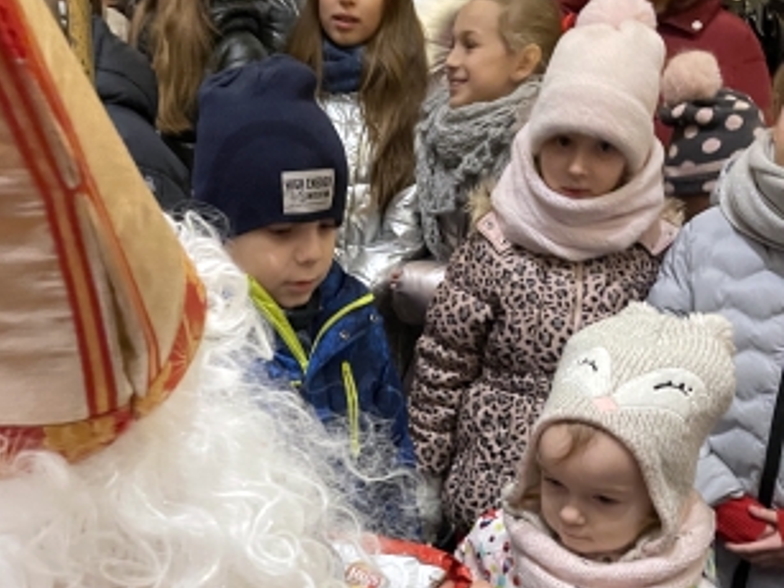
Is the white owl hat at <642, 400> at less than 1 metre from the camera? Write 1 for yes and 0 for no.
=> 0
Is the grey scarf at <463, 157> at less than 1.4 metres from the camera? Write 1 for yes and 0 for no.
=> 0
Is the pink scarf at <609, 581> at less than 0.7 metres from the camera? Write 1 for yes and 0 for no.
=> 0
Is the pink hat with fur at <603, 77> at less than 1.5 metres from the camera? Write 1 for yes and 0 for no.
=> 0
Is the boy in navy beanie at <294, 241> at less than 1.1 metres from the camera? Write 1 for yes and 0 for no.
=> 0
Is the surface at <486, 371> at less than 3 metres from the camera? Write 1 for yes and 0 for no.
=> 1
